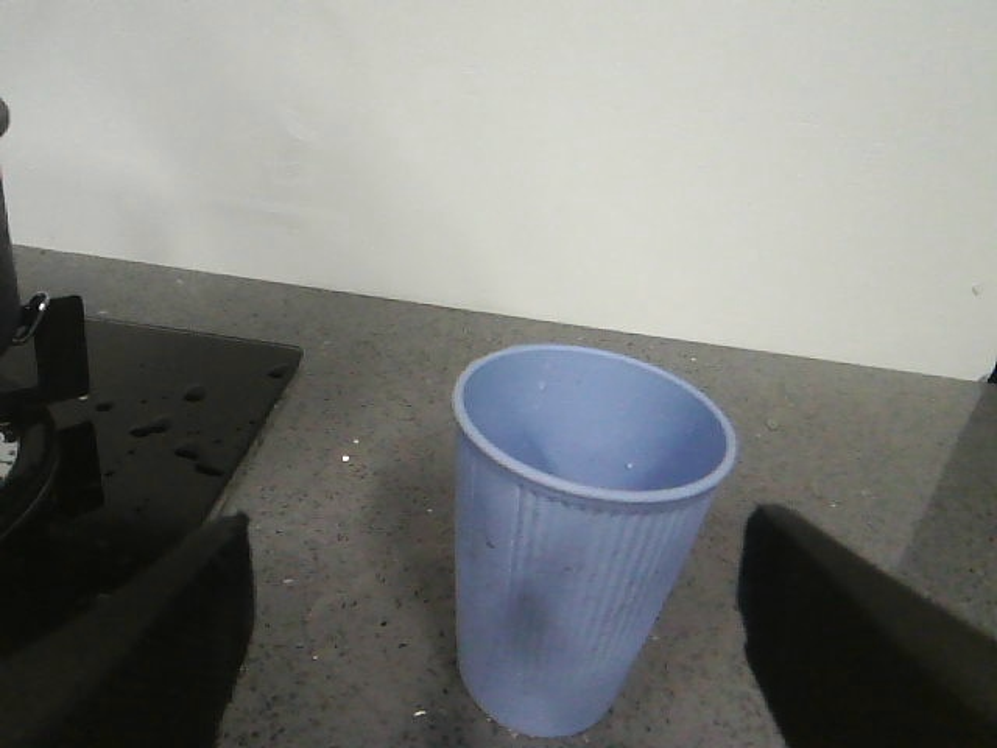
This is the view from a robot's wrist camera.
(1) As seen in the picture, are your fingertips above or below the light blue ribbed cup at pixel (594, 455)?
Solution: Below.
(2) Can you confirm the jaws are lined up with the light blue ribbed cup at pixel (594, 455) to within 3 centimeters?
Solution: No.
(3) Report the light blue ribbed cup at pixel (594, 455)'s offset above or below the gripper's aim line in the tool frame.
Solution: 5.4 centimeters down.
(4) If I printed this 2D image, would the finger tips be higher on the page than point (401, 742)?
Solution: Yes.
